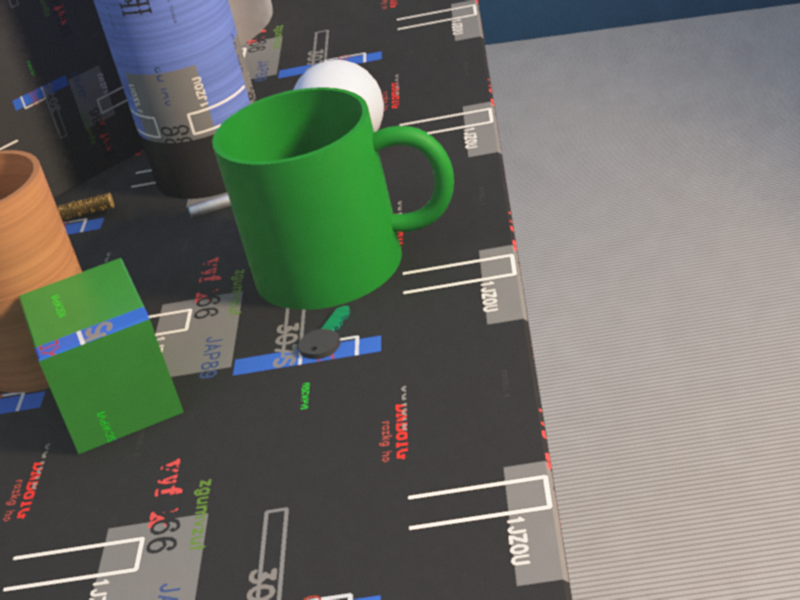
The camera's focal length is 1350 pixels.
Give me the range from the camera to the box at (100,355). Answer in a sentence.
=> The box at (100,355) has a depth from the camera of 62.2 centimetres.
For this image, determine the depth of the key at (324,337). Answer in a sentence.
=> From the lens, the key at (324,337) is about 67.8 centimetres away.
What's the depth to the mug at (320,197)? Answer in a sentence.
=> The mug at (320,197) lies at roughly 67.1 centimetres from the camera.
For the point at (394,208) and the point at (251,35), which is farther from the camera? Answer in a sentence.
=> Of the two, the point at (394,208) and the point at (251,35), the farther is the point at (251,35).
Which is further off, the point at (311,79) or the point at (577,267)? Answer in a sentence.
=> Of the point at (311,79) and the point at (577,267), the more remote from the camera is the point at (577,267).
